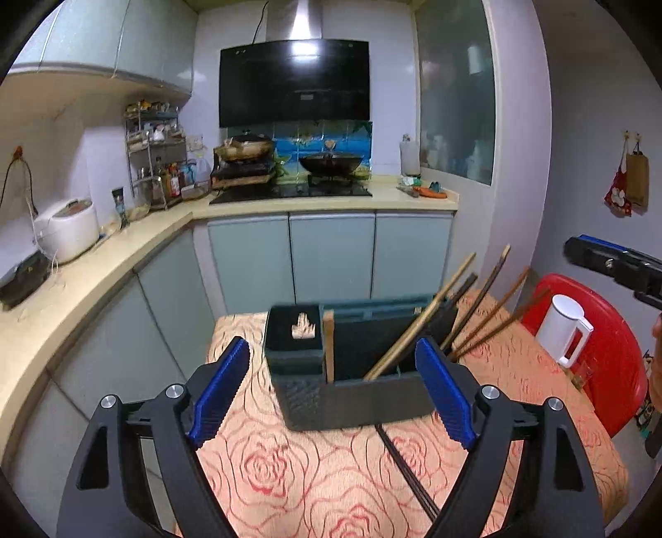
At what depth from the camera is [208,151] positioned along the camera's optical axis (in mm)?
1305

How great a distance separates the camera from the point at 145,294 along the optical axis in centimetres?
64.4

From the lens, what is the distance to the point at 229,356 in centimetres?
9.6

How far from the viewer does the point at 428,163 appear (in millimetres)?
1313

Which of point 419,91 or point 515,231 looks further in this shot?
point 419,91

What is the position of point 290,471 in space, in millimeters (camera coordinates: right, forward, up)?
(-48, 239, -239)

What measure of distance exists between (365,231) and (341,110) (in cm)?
72.6

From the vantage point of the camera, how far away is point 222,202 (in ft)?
3.417

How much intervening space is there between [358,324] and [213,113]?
1.590 m

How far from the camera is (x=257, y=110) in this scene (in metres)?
1.145

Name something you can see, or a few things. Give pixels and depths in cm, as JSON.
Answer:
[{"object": "table", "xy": [289, 476], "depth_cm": 23.3}]

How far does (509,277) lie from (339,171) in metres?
0.932

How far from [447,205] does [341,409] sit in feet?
3.387

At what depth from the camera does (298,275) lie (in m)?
1.157

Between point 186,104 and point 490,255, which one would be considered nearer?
point 490,255

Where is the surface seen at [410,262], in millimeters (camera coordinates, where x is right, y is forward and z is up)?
(379, 1165, 59)

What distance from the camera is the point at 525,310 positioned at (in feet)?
0.644

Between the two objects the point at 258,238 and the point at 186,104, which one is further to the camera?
the point at 186,104
